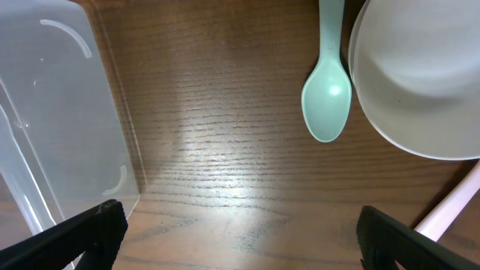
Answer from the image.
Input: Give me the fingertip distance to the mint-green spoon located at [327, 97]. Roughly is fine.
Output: 11 centimetres from the fingertips.
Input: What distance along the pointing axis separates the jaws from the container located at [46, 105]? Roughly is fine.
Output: Still 11 centimetres.
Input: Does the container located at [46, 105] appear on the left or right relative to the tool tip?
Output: left
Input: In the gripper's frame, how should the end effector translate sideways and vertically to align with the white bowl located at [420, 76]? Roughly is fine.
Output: It's 12 centimetres right and 4 centimetres up in the gripper's frame.
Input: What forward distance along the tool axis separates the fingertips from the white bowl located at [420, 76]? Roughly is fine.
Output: Around 9 centimetres to go.
